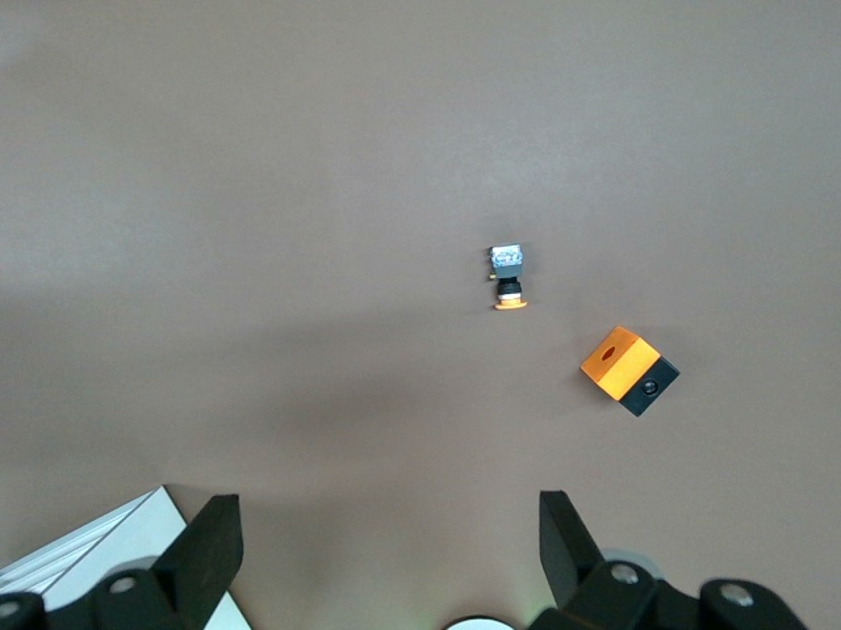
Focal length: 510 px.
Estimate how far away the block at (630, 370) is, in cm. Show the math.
Physical size ≈ 9.2 cm
Edges: (600, 343), (658, 395)
Size in pixels = √((658 - 600)² + (395 - 343)²) = 78 px
Distance from the camera = focal length × physical size / size in pixels = 510 × 9.2 / 78 = 60.2 cm
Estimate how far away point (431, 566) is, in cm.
71.3
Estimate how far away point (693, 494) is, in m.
0.68
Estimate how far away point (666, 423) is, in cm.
66.1
